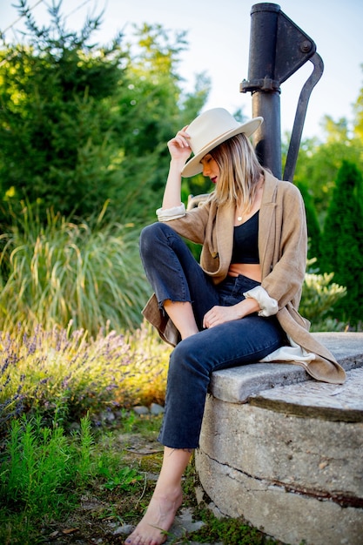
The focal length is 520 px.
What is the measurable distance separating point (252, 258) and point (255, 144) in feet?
2.38

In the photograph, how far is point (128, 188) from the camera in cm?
754

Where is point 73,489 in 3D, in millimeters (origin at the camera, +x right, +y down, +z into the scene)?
(-484, 974, 2314)

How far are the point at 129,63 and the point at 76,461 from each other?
279 inches

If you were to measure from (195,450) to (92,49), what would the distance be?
259 inches

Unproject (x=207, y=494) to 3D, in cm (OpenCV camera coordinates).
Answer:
(11, 94, 220)

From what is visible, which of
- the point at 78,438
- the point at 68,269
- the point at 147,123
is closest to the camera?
the point at 78,438

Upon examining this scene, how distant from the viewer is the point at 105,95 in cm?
775

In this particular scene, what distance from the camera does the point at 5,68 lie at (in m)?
7.00

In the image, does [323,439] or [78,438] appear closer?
[323,439]

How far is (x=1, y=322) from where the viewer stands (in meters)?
4.91

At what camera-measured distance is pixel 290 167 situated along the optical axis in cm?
279

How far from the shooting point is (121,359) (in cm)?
366

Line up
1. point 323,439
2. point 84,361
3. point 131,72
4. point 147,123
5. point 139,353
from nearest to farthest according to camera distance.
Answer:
point 323,439
point 84,361
point 139,353
point 147,123
point 131,72

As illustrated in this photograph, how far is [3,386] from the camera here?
8.79 feet

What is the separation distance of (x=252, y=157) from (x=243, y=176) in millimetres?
138

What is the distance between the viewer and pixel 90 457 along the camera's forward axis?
262 cm

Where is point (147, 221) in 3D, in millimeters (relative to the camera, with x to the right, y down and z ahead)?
(-488, -732, 7422)

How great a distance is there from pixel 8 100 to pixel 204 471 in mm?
6502

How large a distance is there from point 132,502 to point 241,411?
0.68m

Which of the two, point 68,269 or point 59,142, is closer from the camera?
point 68,269

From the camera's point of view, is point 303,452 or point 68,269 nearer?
point 303,452

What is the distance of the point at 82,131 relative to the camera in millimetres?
6824
